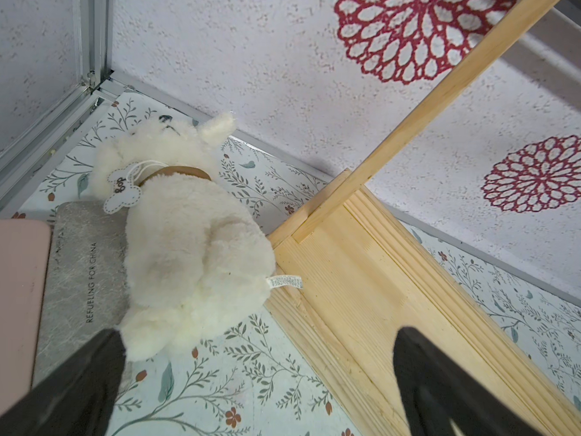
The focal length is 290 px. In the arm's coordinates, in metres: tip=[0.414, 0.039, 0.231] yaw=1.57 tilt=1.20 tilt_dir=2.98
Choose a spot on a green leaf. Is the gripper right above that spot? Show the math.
Green leaf: pixel (166, 390)
Going straight down, the gripper lands at: (163, 404)
Gap right in the image ≈ 0.000 m
Gap up in the image ≈ 0.010 m
Image right, in the arm's axes = (cos(yaw), sin(yaw)) = (cos(1.57), sin(1.57)) = (0.001, 1.000)
Image up, in the arm's axes = (-sin(yaw), cos(yaw)) = (-1.000, 0.001)
Move = gap right · image right + gap up · image up = 0.000 · (0.001, 1.000) + 0.010 · (-1.000, 0.001) = (-0.010, 0.000) m
Target = tip + move = (0.414, 0.039) + (-0.010, 0.000) = (0.404, 0.039) m
Length of the move = √((-0.010)² + 0.000²) = 0.010 m
Lined up (within 0.02 m)? 0.010 < 0.02, so yes
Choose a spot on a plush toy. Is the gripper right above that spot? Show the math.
Plush toy: pixel (200, 257)
Going straight down, the gripper lands at: (163, 404)
Gap right in the image ≈ -0.007 m, ignoring height (the point only appears right of the landing spot because of the viewpoint)
Gap up in the image ≈ 0.075 m
Image right, in the arm's axes = (cos(yaw), sin(yaw)) = (cos(1.57), sin(1.57)) = (0.001, 1.000)
Image up, in the arm's axes = (-sin(yaw), cos(yaw)) = (-1.000, 0.001)
Move = gap right · image right + gap up · image up = -0.007 · (0.001, 1.000) + 0.075 · (-1.000, 0.001) = (-0.075, -0.007) m
Target = tip + move = (0.414, 0.039) + (-0.075, -0.007) = (0.339, 0.032) m
Length of the move = √((-0.075)² + (-0.007)²) = 0.075 m
Lined up (within 0.02 m)? 0.075 ≥ 0.02, so no
